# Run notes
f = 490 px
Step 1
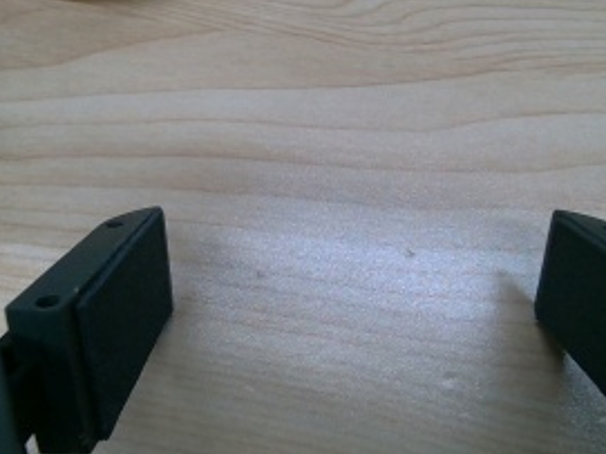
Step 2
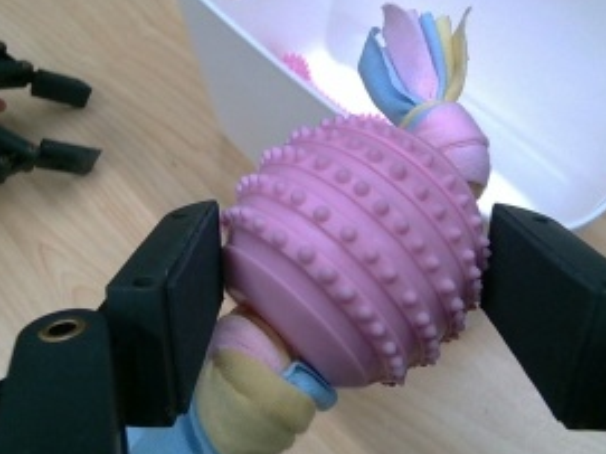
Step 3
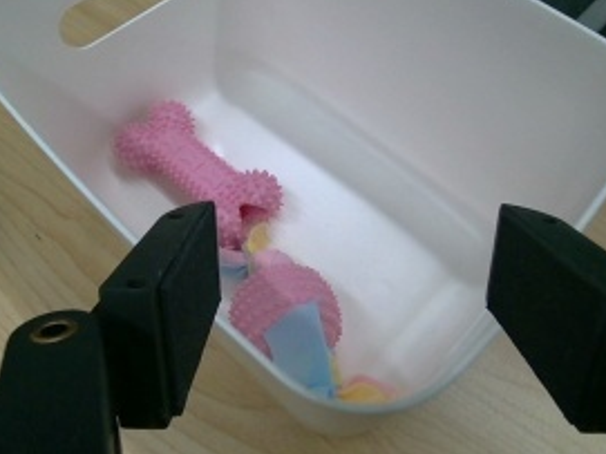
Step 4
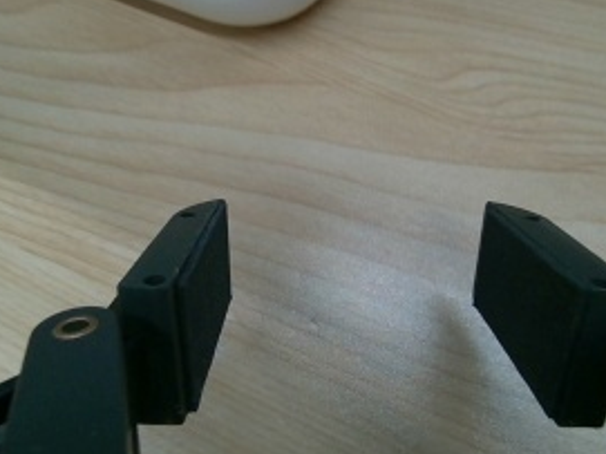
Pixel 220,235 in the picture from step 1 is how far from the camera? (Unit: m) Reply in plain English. About 0.108 m.
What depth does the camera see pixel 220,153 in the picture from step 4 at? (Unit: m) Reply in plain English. It's roughly 0.140 m from the lens.
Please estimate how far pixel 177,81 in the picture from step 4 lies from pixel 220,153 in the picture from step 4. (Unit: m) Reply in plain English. About 0.033 m, straight-line.
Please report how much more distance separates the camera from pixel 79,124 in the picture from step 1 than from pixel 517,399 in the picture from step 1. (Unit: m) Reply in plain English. Roughly 0.032 m.
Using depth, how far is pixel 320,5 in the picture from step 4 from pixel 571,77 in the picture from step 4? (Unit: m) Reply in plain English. Close to 0.086 m.
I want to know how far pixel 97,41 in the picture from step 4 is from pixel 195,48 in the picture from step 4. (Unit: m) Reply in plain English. My estimate is 0.035 m.
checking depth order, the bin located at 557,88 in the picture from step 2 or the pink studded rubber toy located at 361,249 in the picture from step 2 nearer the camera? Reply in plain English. That's the pink studded rubber toy.
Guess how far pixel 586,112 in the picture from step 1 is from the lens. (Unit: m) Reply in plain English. It's 0.122 m away.
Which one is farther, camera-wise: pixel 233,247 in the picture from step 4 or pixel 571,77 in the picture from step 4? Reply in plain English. The farther one is pixel 571,77 in the picture from step 4.
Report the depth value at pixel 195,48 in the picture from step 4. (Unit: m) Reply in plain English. Approximately 0.161 m.
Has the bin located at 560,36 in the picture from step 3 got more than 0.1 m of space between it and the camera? Yes.
